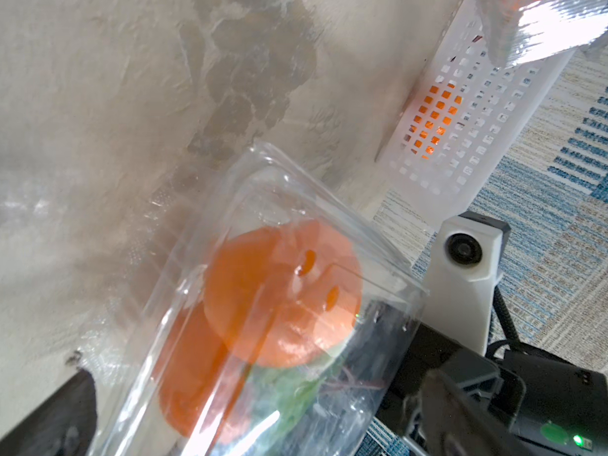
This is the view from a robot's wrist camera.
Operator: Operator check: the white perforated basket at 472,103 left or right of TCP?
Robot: right
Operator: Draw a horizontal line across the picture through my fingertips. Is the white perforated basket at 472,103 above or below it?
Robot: above
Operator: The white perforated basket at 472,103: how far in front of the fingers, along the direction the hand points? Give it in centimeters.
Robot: 26.3 centimeters
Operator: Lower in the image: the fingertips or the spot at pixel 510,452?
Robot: the spot at pixel 510,452
